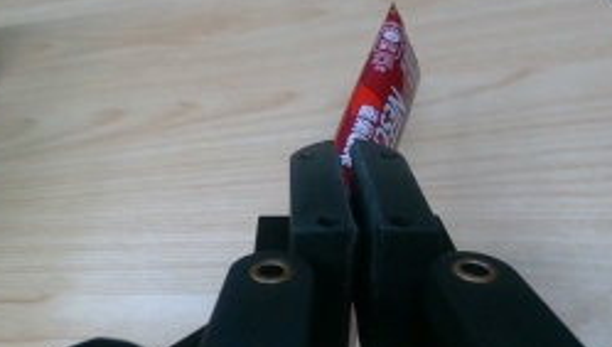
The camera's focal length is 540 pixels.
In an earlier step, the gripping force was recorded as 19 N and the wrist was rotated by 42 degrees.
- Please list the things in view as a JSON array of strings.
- ["black gripper", "red packet with white lettering", "light wood-grain surface"]
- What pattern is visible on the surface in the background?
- Light wood grain
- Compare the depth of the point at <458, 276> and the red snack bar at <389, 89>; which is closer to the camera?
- the point at <458, 276>
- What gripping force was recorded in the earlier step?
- 19 N
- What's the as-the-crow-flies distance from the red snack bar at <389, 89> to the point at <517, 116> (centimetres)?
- 7.7 centimeters
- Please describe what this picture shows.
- A black two-fingered gripper is holding a slim red packet with white lettering above a light wood-grain surface.
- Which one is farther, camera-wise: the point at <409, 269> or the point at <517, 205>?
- the point at <517, 205>
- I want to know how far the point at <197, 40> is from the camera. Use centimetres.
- 27.7 centimeters
